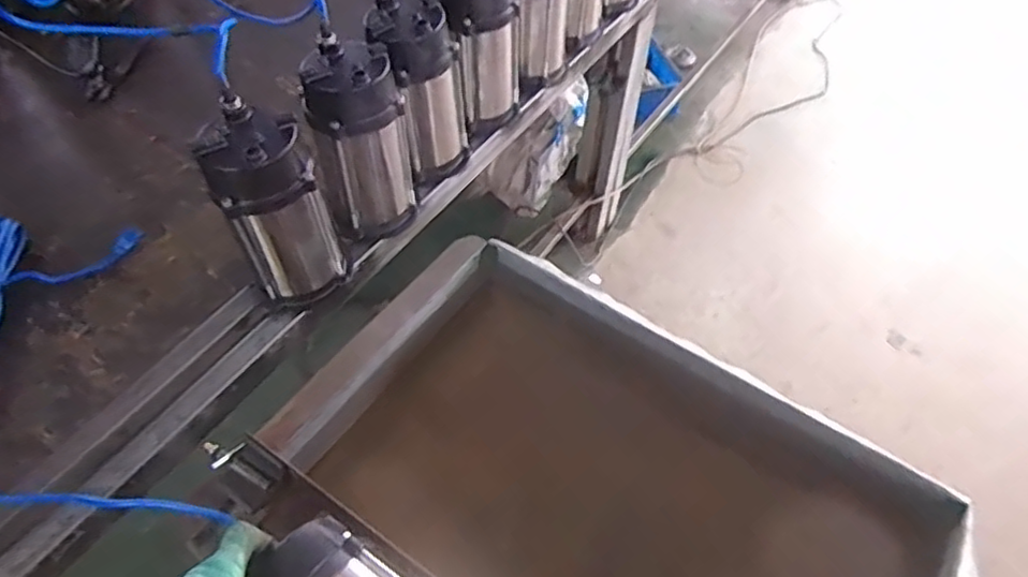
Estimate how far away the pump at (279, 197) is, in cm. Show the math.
Edges: (223, 91), (315, 302)
Real span ≈ 29.4 cm
Span in the image = √((315 − 223)² + (302 − 91)²) = 230 px
Focal length ≈ 670 px
Depth = focal length × real span / span in the image = 670 × 29.4 / 230 = 85.6 cm
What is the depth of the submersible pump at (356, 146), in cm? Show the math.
Edges: (323, 24), (379, 239)
Real span ≈ 31.2 cm
Span in the image = √((379 − 323)² + (239 − 24)²) = 222 px
Depth = focal length × real span / span in the image = 670 × 31.2 / 222 = 94.2 cm
